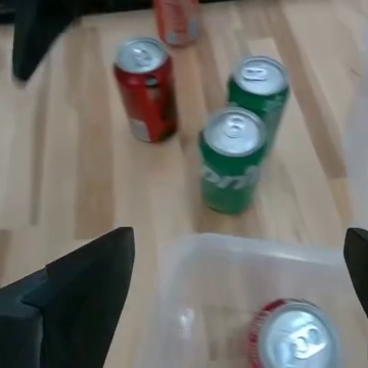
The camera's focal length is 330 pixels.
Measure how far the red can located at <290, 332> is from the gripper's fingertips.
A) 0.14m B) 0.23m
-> A
